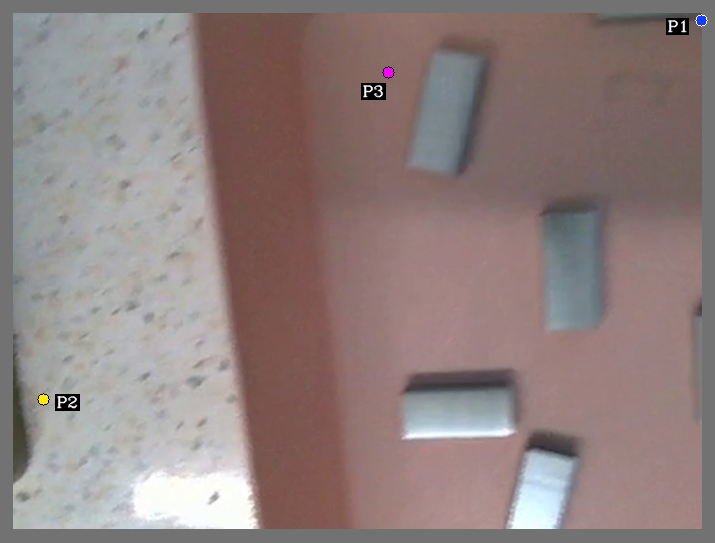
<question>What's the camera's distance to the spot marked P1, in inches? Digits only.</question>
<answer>5.8</answer>
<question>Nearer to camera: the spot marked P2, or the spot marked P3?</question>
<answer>spot marked P3</answer>
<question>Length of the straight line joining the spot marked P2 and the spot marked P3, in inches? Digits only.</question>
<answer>5.2</answer>
